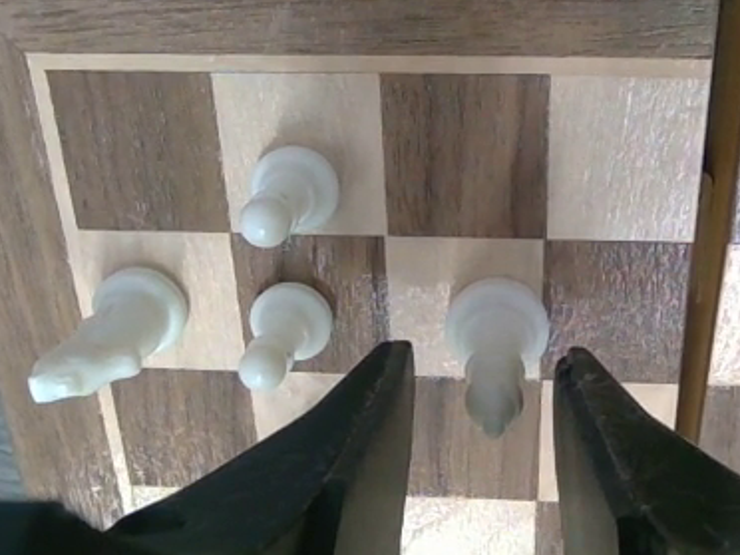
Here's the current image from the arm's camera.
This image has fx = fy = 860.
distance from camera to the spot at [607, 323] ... 0.163 metres
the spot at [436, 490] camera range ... 0.187 metres
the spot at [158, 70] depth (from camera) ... 0.157 metres
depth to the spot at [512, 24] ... 0.142 metres
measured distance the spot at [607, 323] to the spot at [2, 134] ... 0.118 metres
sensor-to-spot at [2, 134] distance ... 0.168 metres
